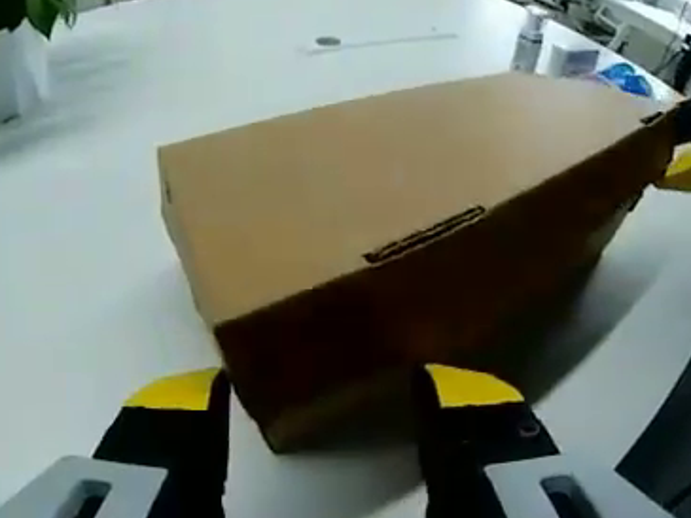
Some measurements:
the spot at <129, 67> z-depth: 47.1 centimetres.
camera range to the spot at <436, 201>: 12.2 centimetres.
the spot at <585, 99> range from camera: 19.3 centimetres.
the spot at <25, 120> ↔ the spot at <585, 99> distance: 60.0 centimetres.
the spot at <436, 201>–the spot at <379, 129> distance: 6.1 centimetres.
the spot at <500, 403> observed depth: 9.1 centimetres.
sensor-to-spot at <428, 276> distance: 11.4 centimetres.
